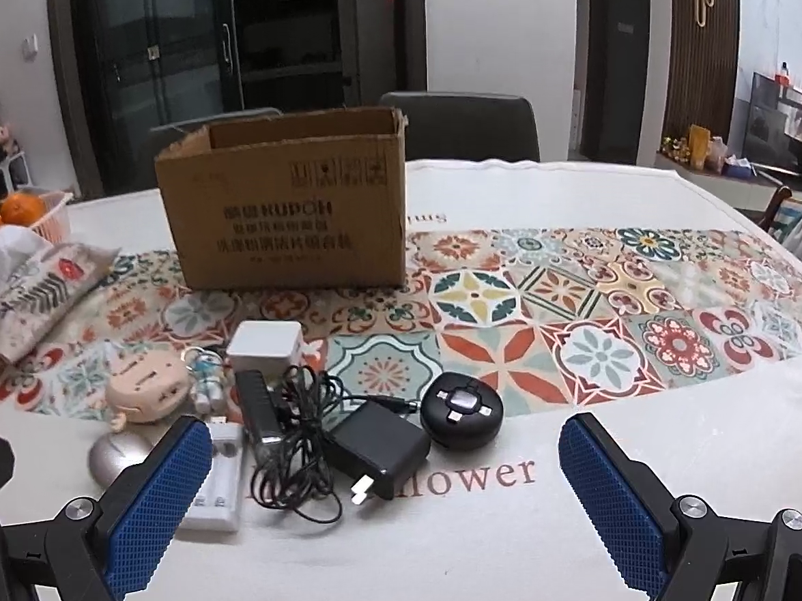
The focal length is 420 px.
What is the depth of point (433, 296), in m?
0.396
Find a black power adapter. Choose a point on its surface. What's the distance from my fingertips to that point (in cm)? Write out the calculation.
Where the fingertips would meet: at (387, 413), depth ≈ 12.9 cm
Black power adapter: at (375, 445), depth ≈ 22.8 cm
Forward = object depth - fingertip depth = 22.8 - 12.9 = 9.9 cm
Right of the fingertips ≈ -0.6 cm
Down from the fingertips ≈ 4.7 cm
Total distance = sqrt(forward^2 + right^2 + down^2) = sqrt(9.9^2 + (-0.6)^2 + 4.7^2) = 11.0 cm
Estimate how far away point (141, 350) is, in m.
0.344
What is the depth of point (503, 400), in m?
0.286
